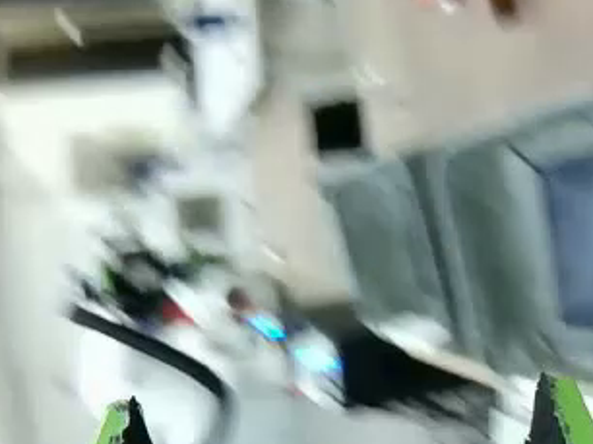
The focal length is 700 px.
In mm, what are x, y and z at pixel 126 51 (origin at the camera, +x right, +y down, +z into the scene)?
(-1317, -1323, 5278)

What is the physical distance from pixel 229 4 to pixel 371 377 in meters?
1.157

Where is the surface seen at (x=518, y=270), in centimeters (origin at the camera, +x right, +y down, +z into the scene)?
(21.8, 4.7, 67.2)

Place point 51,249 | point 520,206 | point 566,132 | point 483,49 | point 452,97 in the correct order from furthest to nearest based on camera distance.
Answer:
point 51,249, point 452,97, point 483,49, point 520,206, point 566,132

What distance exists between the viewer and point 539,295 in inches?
26.16

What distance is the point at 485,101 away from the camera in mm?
759

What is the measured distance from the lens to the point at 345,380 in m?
1.918

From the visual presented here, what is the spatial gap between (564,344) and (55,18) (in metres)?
5.230

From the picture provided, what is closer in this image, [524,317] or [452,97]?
[524,317]

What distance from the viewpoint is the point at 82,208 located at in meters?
5.276

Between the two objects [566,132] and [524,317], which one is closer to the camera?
[566,132]

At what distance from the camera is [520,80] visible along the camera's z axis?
683 millimetres

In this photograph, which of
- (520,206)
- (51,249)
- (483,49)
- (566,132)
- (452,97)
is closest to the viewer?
(566,132)

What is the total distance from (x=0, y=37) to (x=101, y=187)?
4.662ft

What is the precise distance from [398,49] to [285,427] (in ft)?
13.900

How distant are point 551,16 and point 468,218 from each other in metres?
0.209

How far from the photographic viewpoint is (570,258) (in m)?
0.631

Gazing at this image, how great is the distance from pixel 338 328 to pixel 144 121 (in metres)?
3.737

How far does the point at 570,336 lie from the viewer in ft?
2.082

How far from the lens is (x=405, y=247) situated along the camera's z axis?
101.3cm

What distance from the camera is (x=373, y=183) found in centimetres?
99.9

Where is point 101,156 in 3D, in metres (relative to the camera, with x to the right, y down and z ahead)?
(-1.497, -0.509, 5.286)
